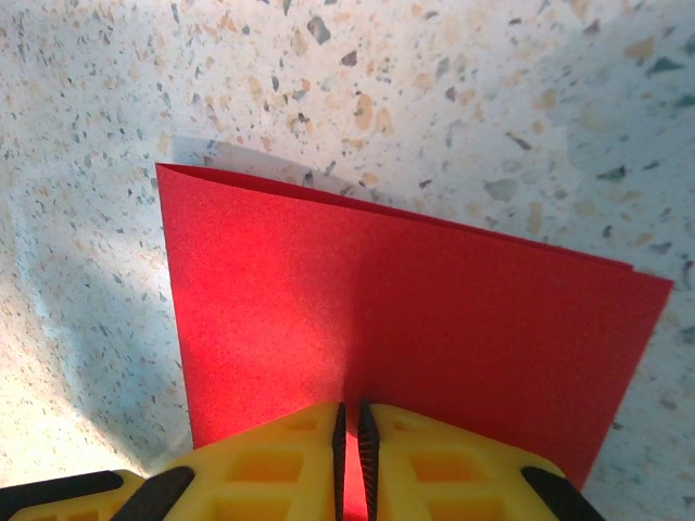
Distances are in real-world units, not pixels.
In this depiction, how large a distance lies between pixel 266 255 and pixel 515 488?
0.195 ft

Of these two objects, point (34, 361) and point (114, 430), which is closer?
point (114, 430)

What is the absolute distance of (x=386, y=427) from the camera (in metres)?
0.07

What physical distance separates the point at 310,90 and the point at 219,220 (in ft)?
0.11

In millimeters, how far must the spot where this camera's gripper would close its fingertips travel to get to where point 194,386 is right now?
51

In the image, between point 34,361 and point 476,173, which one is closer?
point 476,173

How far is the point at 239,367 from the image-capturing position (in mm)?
105

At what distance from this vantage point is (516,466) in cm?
6.2

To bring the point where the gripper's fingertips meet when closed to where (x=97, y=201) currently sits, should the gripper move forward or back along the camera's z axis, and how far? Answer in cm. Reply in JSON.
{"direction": "forward", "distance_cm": 2.9}

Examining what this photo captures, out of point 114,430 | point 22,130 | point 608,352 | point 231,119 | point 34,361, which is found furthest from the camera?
point 34,361

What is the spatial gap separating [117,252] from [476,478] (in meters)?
0.11

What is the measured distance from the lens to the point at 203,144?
0.09 m

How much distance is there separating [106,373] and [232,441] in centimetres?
10.8

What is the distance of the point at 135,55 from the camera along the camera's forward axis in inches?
3.76

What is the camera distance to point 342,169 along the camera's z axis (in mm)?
77

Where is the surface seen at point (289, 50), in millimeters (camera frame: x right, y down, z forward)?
(-11, -38, 75)

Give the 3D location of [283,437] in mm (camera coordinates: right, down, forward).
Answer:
(-11, 29, 72)

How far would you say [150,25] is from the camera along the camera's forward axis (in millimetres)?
90

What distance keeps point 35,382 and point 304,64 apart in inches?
8.07

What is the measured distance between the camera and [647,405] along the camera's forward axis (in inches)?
2.47

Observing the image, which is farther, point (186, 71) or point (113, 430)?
point (113, 430)

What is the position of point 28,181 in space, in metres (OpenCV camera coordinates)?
(-0.106, -0.028, 0.140)

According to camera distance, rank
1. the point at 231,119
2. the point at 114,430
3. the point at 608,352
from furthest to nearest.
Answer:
1. the point at 114,430
2. the point at 231,119
3. the point at 608,352

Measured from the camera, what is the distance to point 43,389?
0.632ft

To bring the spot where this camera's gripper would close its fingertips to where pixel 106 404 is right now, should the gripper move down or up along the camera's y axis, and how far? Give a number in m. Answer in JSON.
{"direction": "down", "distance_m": 0.019}

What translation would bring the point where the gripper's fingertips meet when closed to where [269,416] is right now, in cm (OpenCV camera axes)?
(-2.1, 0.3, 1.3)

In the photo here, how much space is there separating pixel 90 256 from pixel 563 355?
0.14 meters
